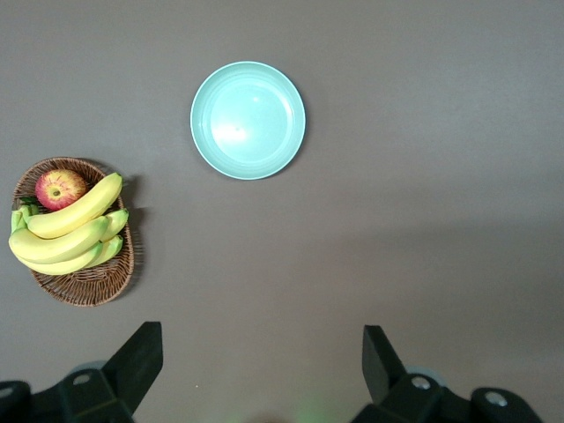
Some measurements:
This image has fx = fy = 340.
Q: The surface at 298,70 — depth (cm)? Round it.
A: 60 cm
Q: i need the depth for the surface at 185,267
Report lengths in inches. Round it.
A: 26 in
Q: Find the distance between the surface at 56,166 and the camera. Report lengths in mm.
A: 599 mm
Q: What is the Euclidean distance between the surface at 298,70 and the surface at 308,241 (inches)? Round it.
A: 12 in
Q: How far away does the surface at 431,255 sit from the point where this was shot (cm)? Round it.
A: 65 cm
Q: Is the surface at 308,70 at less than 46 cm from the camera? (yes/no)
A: No
